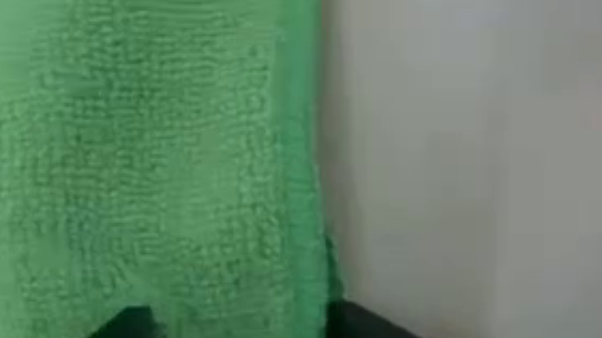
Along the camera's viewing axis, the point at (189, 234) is 11 centimetres out.
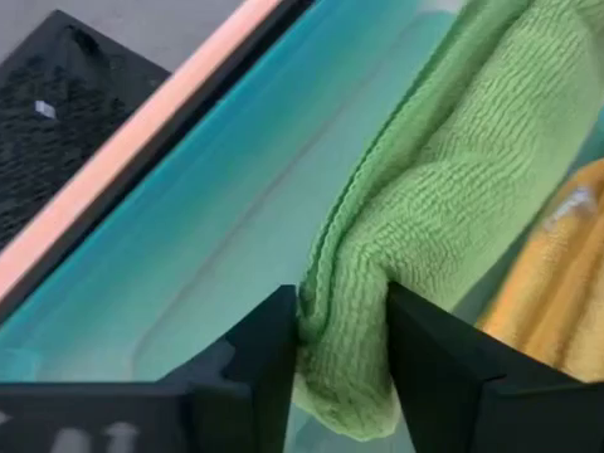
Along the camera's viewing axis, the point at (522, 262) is 16 centimetres out.
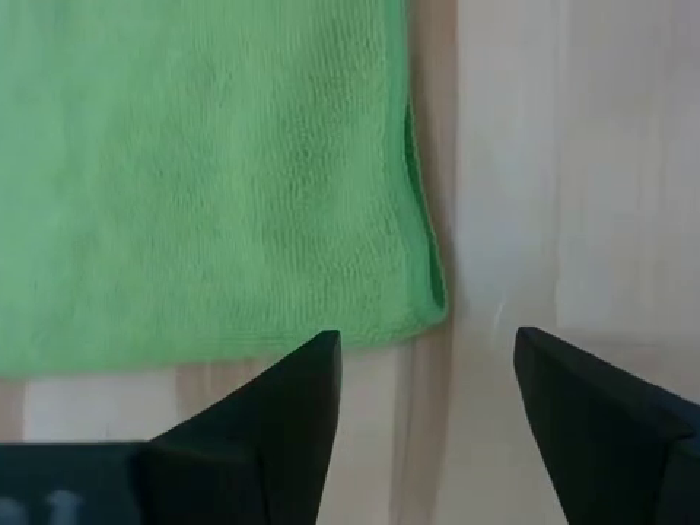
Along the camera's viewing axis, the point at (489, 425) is 12 centimetres out.
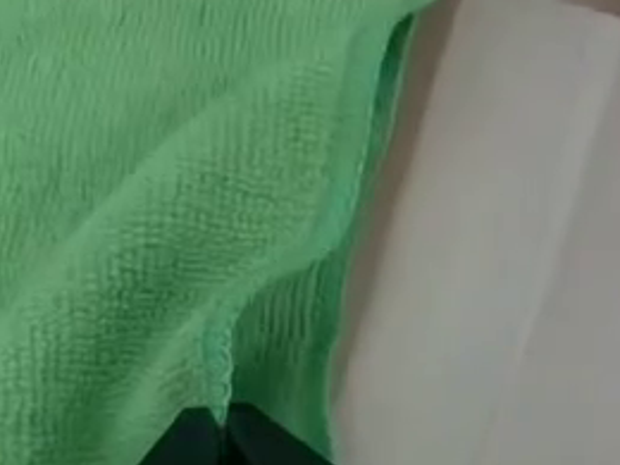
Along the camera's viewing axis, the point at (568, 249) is 16 centimetres out.
